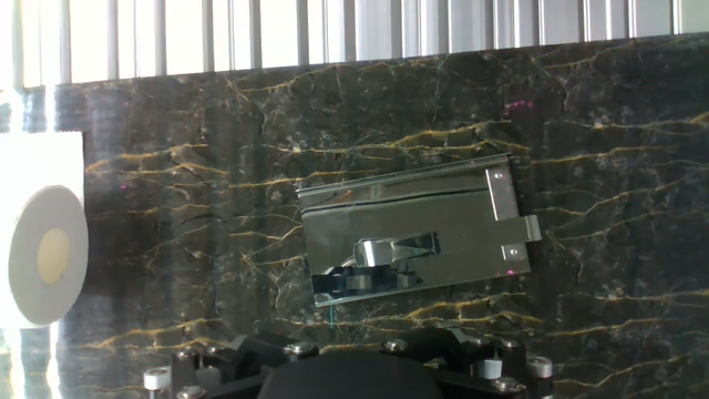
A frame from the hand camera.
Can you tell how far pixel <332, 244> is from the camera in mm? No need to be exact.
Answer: About 409 mm
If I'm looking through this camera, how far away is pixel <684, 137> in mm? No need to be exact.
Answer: About 420 mm
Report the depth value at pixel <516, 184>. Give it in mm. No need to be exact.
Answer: About 416 mm
